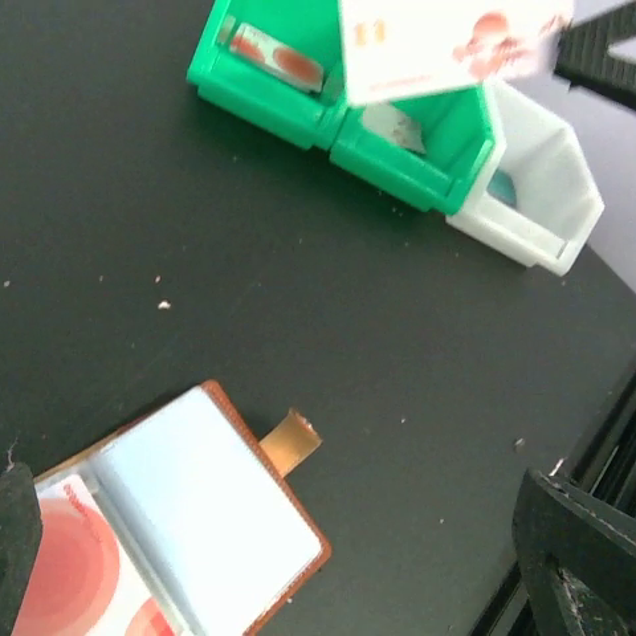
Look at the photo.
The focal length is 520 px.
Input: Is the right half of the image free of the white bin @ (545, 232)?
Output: no
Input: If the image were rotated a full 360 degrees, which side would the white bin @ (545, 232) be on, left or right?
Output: right
